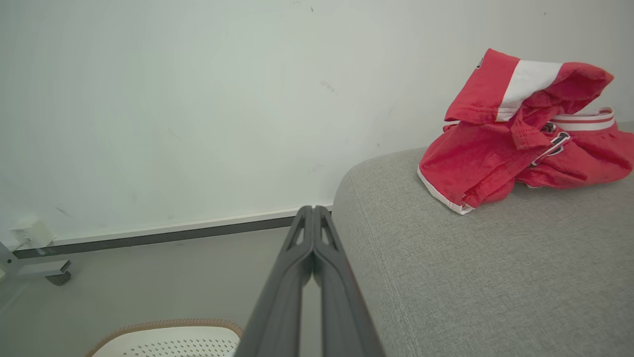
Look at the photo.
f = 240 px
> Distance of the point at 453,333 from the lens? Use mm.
188 mm
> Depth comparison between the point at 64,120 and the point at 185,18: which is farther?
The point at 64,120
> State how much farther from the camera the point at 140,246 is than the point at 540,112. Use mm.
602 mm
